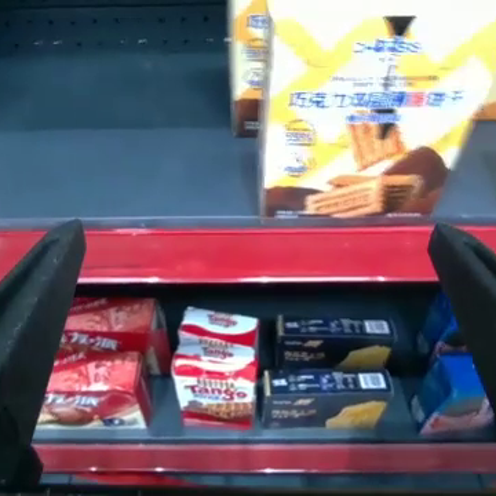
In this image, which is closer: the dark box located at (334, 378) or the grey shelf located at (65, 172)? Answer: the grey shelf
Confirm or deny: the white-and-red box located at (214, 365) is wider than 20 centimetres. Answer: no
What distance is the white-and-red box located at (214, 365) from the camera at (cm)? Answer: 54.9 centimetres
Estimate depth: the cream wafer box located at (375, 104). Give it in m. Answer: 0.246 metres
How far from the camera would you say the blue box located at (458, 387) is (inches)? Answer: 21.2 inches
